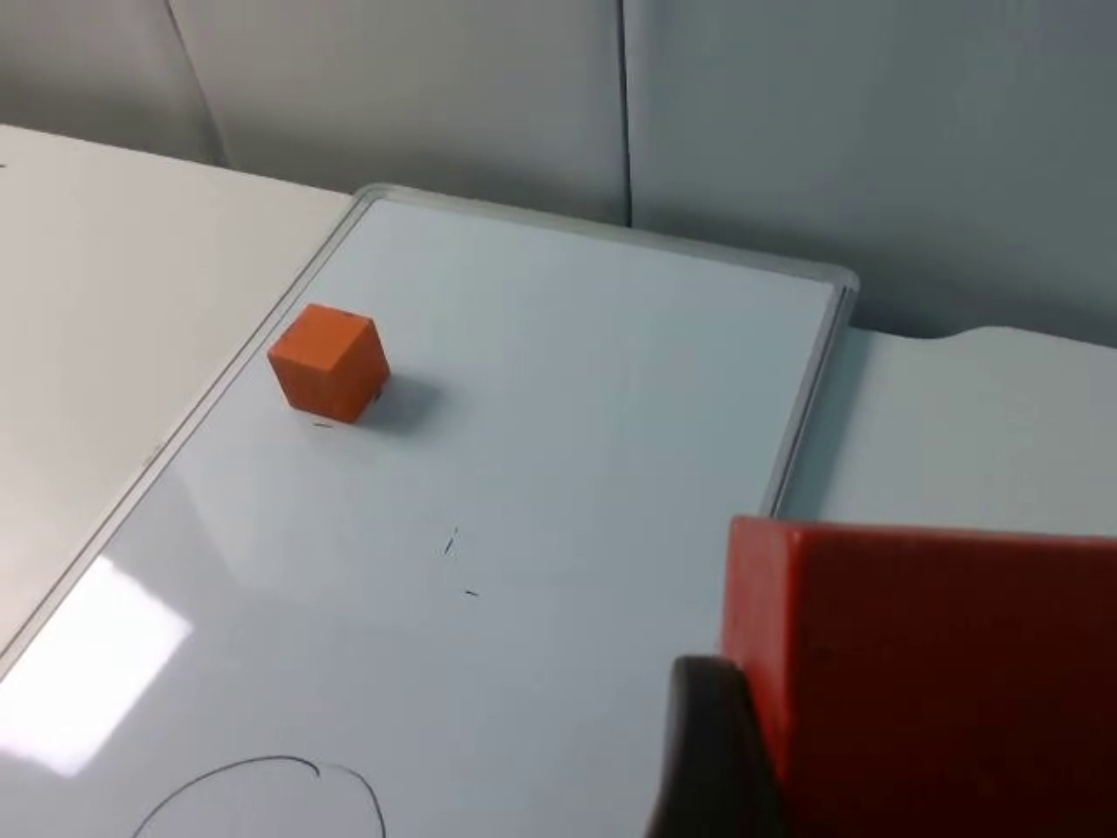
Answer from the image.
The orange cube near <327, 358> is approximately 0.070 m in width.
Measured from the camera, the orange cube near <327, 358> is 0.661 m away.
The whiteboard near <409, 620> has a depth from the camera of 0.597 m.
